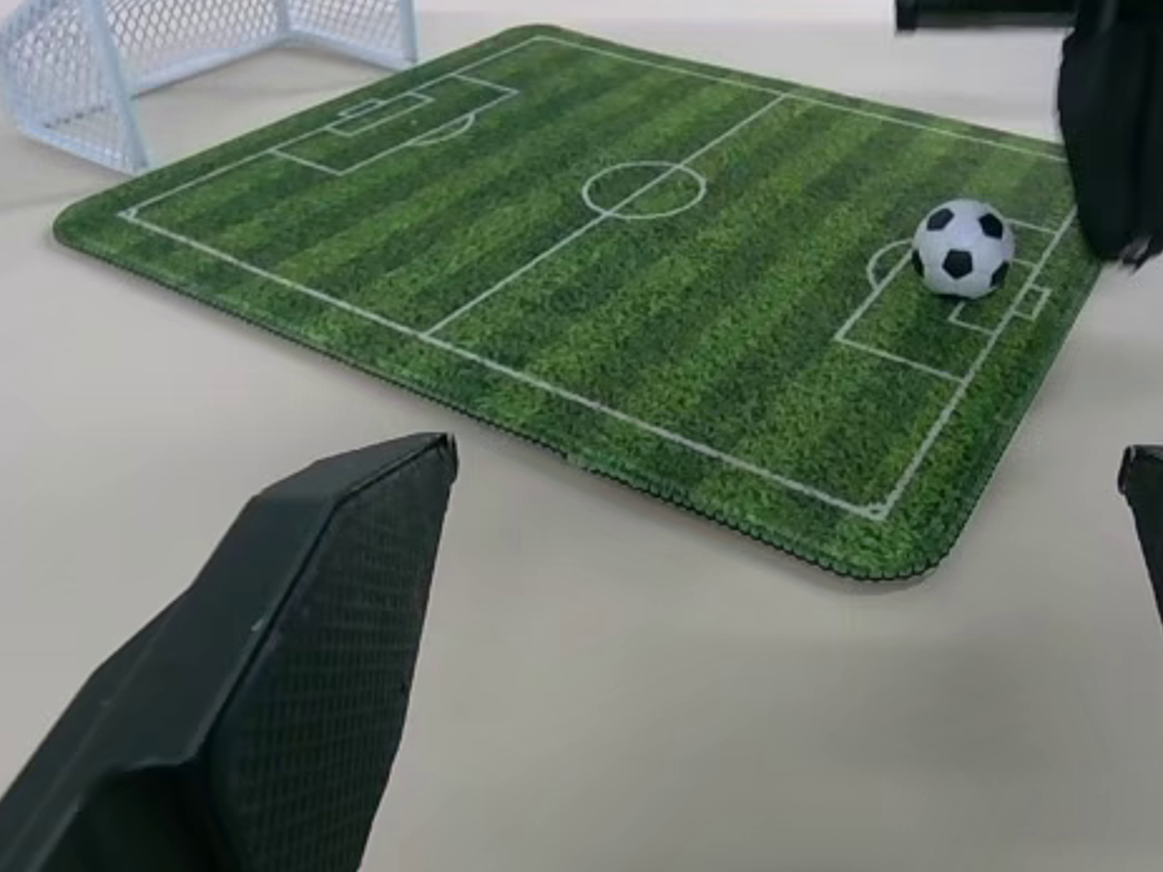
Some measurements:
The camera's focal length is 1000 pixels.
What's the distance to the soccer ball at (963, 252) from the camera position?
22.1cm

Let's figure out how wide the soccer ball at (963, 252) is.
2.2cm

